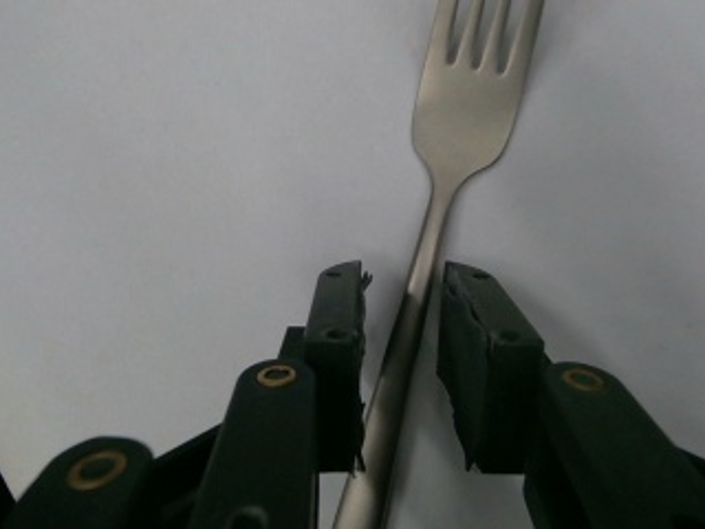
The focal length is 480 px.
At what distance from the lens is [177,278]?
122 millimetres

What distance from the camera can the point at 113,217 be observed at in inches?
4.95

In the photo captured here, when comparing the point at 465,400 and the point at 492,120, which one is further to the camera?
the point at 492,120

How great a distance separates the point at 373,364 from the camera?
0.11 metres

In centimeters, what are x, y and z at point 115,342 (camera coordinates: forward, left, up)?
(12.3, 6.1, -2.0)

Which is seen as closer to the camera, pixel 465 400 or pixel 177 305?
pixel 465 400

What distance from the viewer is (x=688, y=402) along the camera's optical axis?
10.1cm

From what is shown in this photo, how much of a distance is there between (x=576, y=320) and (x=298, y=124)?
80mm

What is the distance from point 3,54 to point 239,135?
0.08 metres

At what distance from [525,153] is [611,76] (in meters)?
0.03

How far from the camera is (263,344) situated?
0.12 metres

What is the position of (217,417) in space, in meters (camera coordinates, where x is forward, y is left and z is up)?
(0.118, 0.033, -0.038)

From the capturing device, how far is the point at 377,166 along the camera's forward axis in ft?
0.38

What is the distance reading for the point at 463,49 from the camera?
0.368 ft

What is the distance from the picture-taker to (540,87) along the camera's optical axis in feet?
0.36

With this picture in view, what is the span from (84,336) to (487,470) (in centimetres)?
10.6

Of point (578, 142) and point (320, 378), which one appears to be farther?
point (578, 142)

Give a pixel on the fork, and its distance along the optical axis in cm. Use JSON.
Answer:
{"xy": [461, 122], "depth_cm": 11.1}
